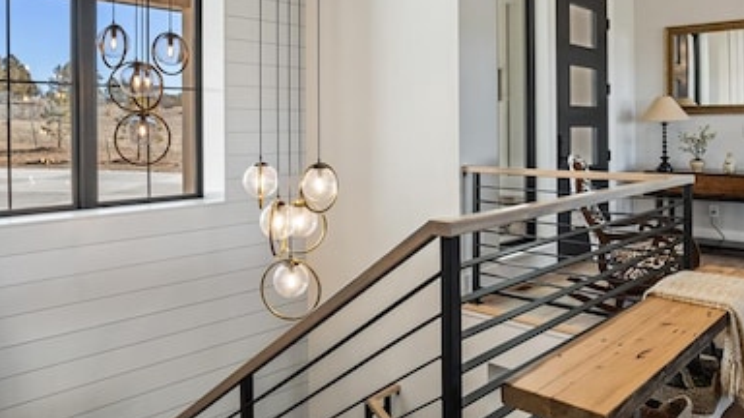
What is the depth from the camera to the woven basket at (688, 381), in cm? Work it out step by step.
Opposite edges: (662, 389), (721, 389)
Real size across the line of sight ≈ 24.0 cm
Size in the image = 721 - 662 = 59 px
Focal length ≈ 620 px
Distance = focal length * real size / size in the image = 620 * 24.0 / 59 = 252.2 cm
